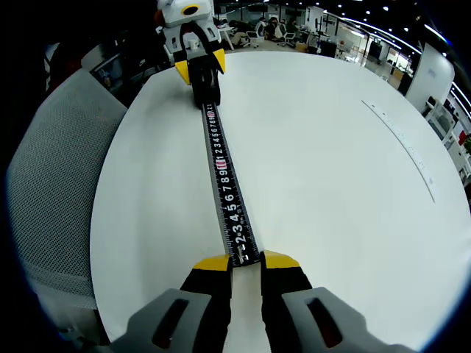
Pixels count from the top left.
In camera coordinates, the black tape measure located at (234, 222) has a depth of 0.128 m.
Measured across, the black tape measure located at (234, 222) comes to 0.025 m.
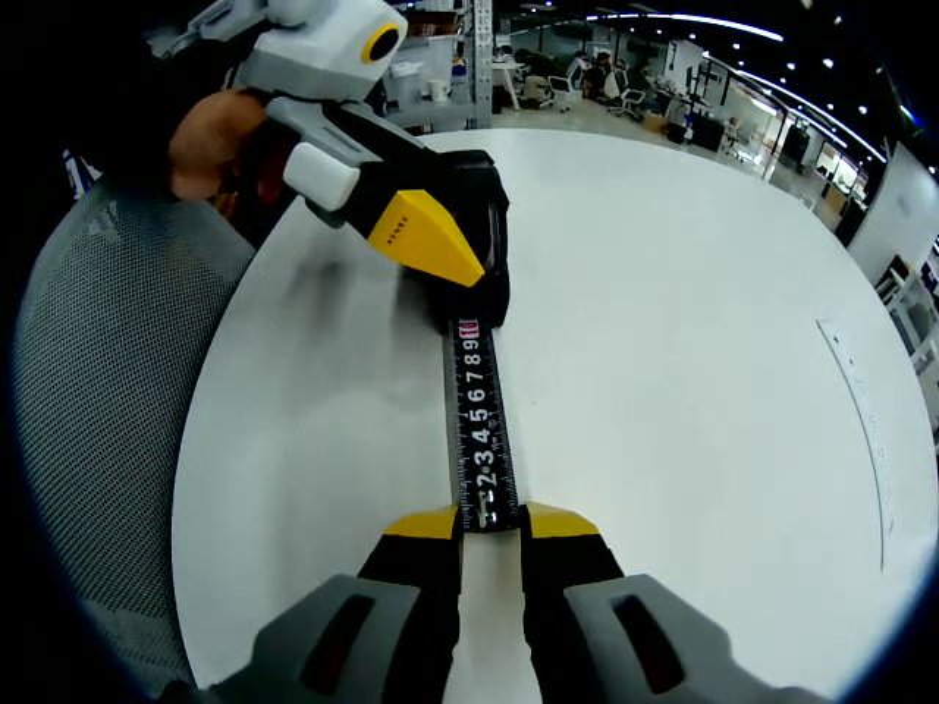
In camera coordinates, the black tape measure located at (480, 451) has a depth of 0.126 m.
